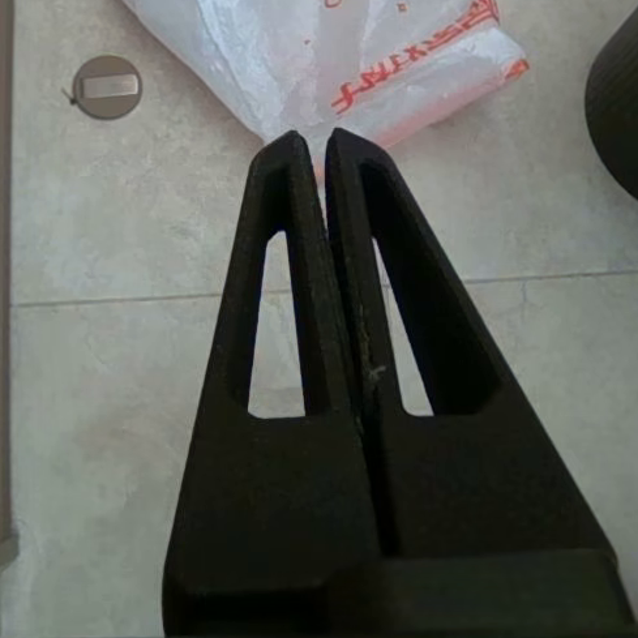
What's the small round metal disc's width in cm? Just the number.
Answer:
5.7
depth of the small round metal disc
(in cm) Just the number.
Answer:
72.9
